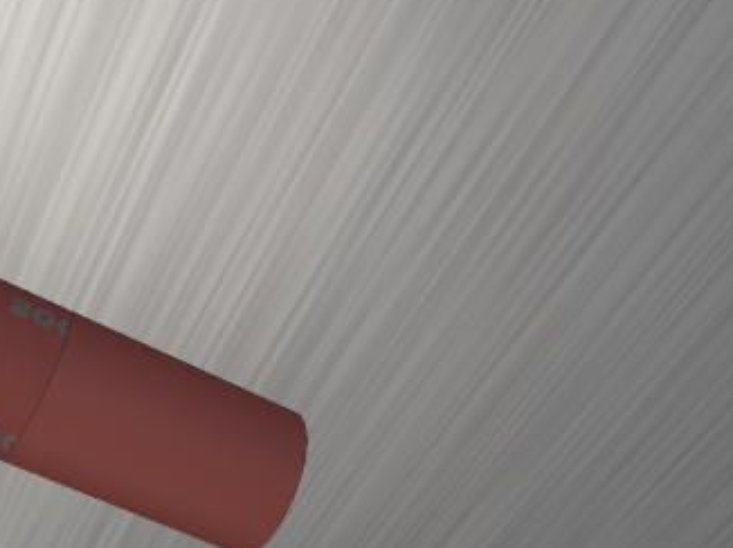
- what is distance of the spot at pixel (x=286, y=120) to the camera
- 88mm.
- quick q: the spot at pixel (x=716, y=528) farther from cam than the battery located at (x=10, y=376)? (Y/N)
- Y.
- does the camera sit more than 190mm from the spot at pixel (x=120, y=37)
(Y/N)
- N.
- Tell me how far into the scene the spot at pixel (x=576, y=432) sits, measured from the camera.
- 112mm.
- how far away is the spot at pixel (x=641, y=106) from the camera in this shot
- 89mm.
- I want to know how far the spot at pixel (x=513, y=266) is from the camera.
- 98mm.
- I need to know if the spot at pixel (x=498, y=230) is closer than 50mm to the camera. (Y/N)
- N.
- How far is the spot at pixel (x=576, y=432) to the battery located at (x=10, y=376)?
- 57mm.
